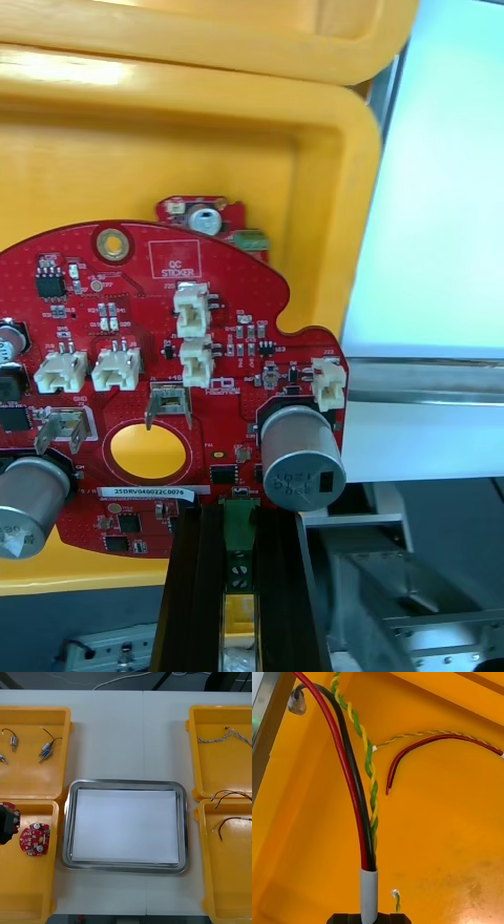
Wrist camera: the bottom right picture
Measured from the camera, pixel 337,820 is three hundred seven millimetres away.
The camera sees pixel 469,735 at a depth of two hundred sixty-three millimetres.
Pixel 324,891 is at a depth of three hundred forty-one millimetres.
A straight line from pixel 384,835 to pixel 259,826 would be one hundred eight millimetres long.
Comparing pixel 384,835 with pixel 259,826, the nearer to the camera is pixel 259,826.
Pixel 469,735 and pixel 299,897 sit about two hundred nineteen millimetres from each other.
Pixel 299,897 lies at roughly three hundred forty-eight millimetres from the camera.
